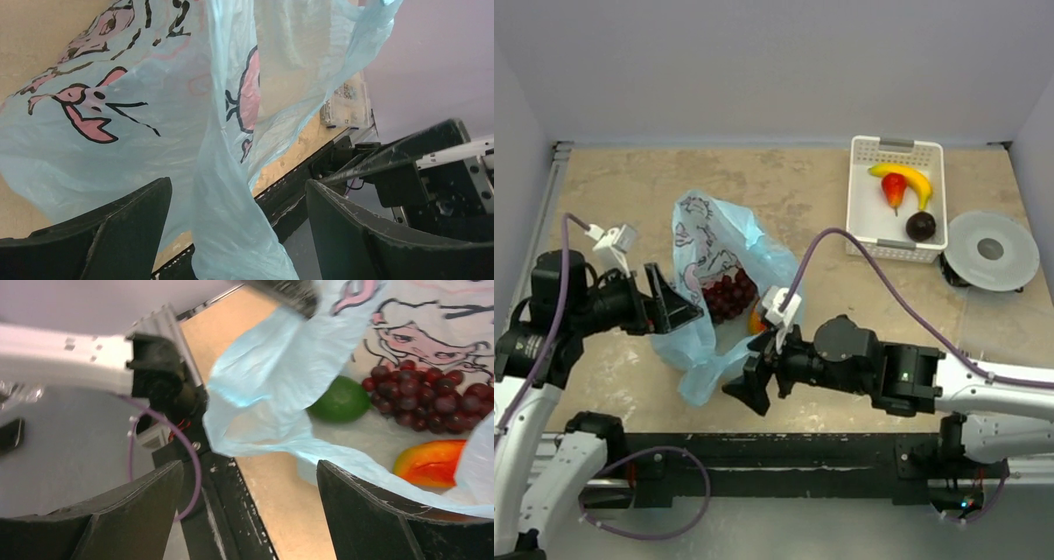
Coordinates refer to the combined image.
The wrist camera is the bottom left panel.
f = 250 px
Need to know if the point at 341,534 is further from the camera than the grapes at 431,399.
no
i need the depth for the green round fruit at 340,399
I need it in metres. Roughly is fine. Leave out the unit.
0.34
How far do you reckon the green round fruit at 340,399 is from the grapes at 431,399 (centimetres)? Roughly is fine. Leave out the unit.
10
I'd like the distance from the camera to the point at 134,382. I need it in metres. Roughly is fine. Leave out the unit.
0.33
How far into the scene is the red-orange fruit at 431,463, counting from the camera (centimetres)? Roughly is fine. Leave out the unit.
29
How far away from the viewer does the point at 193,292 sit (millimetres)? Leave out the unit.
592
